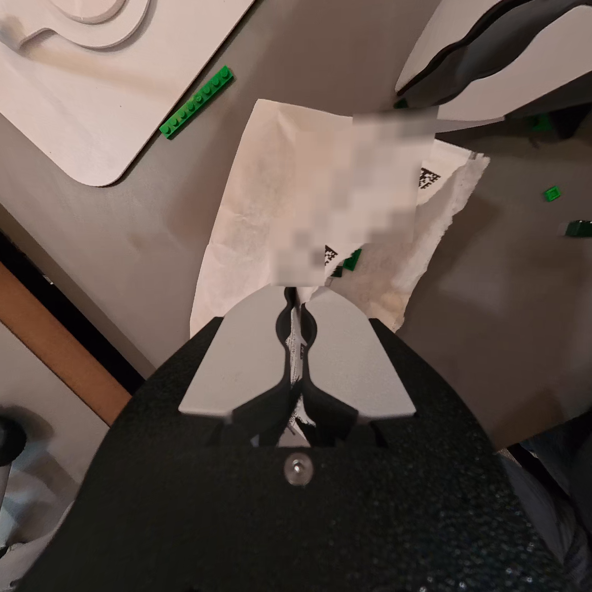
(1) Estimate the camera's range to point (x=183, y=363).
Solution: About 0.077 m.
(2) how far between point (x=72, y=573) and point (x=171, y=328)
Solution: About 0.206 m.
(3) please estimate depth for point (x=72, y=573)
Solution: About 0.038 m.
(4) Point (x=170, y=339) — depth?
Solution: About 0.230 m.
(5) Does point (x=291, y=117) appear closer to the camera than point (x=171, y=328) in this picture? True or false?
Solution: True.
